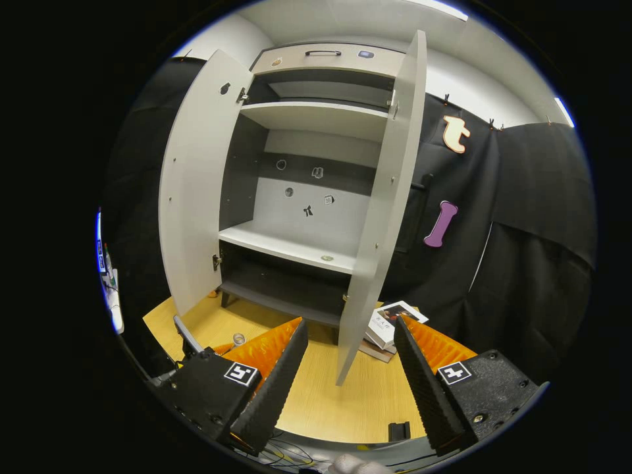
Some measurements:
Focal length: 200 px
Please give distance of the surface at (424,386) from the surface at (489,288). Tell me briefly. Estimated: 120.0 centimeters.
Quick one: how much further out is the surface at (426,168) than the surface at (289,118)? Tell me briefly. Roughly 39.4 centimeters.
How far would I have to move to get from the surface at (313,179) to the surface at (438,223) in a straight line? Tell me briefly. Roughly 73.3 centimeters.
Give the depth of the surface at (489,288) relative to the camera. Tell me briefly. 76.9 centimeters.
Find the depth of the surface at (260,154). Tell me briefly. Somewhere near 69.7 centimeters.
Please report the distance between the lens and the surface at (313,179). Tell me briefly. The camera is 69.1 centimeters from the surface at (313,179).
